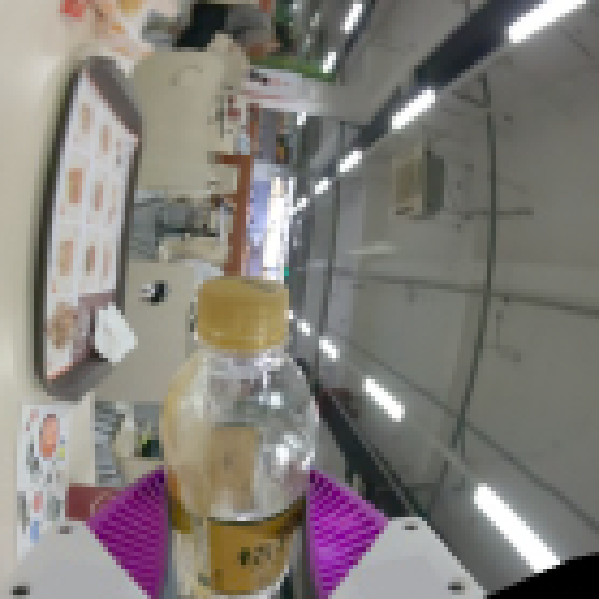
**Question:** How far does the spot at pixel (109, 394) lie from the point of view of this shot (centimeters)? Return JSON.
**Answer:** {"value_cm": 76.8}

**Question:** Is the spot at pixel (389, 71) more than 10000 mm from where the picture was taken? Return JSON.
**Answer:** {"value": false}

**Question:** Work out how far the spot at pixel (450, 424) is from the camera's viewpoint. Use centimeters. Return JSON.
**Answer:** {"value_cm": 379.5}

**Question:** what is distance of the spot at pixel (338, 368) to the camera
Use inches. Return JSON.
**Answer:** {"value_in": 272.7}

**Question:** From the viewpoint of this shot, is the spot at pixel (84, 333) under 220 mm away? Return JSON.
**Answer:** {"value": false}

